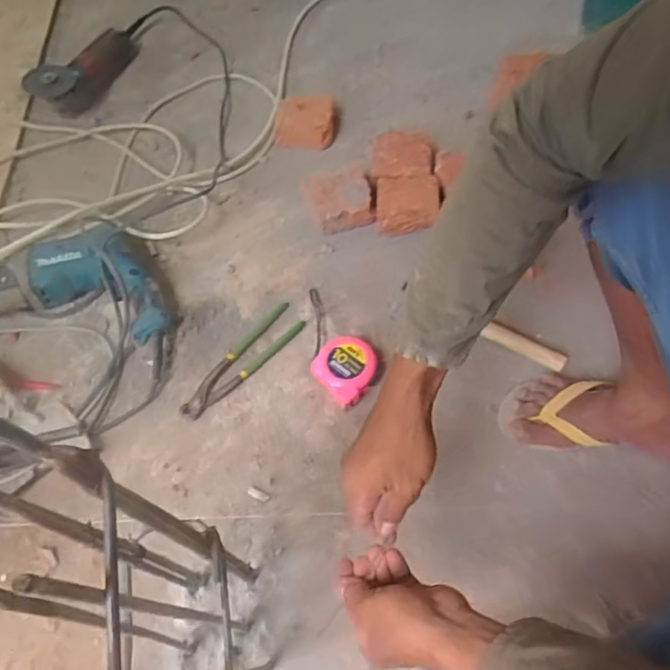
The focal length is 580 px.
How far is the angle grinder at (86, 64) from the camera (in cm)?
111.7
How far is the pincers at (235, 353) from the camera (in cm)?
84.2
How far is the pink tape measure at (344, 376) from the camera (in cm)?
82.1
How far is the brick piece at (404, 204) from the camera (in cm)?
96.9
